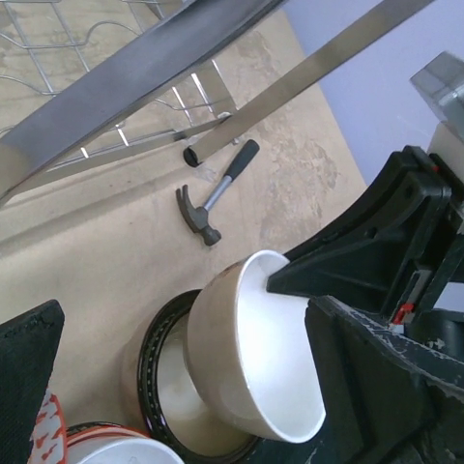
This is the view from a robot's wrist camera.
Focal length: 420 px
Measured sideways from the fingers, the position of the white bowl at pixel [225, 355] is 1.4 cm right.
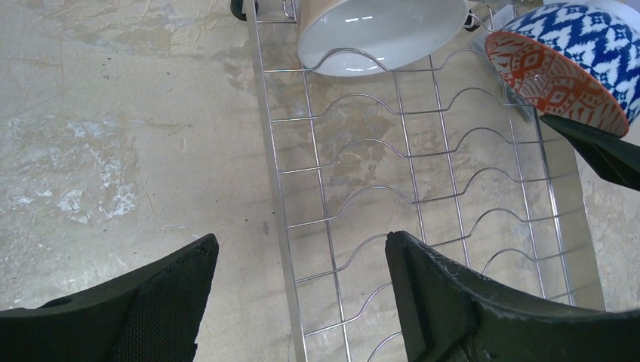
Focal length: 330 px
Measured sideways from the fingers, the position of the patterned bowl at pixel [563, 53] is 15.3 cm right.
